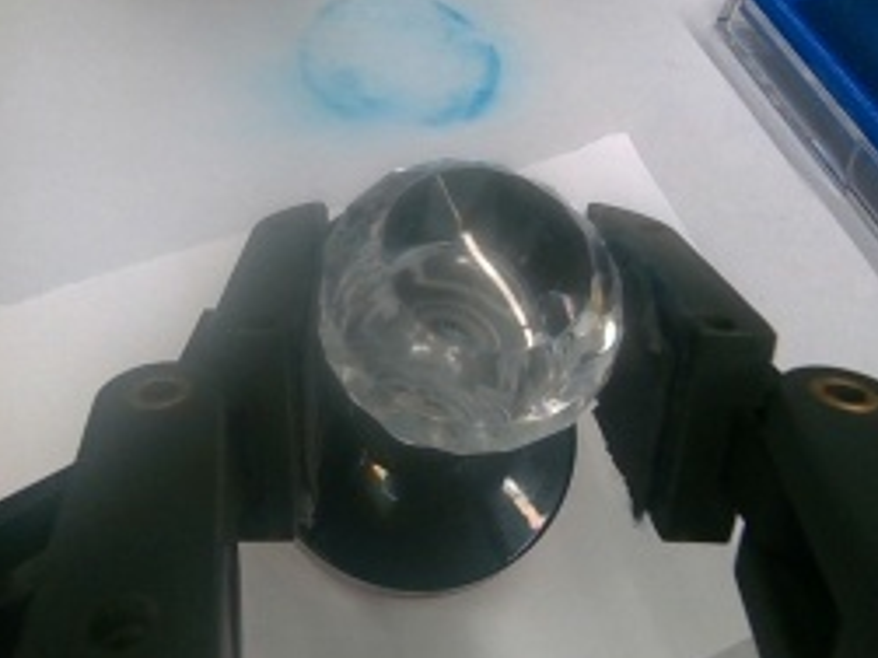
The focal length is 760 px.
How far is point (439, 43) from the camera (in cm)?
18.9
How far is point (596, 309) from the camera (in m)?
0.072
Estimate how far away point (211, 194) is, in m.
0.162
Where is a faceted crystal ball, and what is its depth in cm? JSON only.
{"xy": [470, 292], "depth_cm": 7.1}
